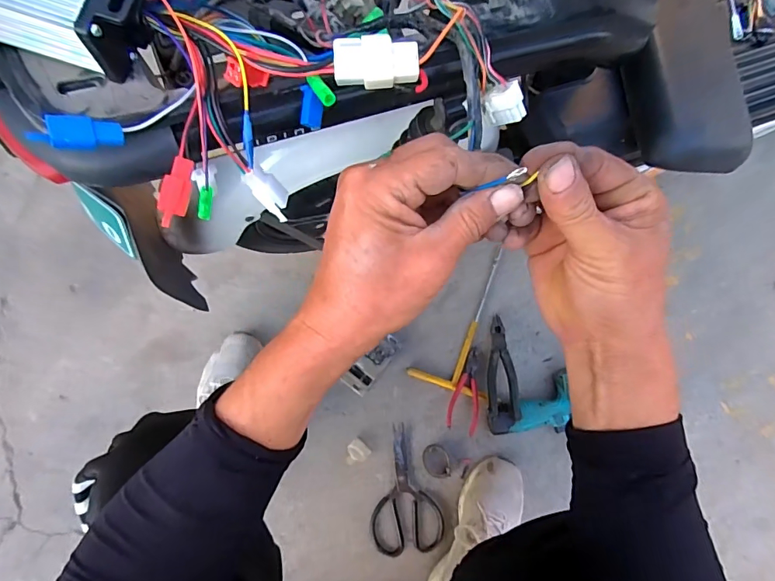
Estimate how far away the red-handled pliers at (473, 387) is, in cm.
80.0
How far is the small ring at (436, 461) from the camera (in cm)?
78.0
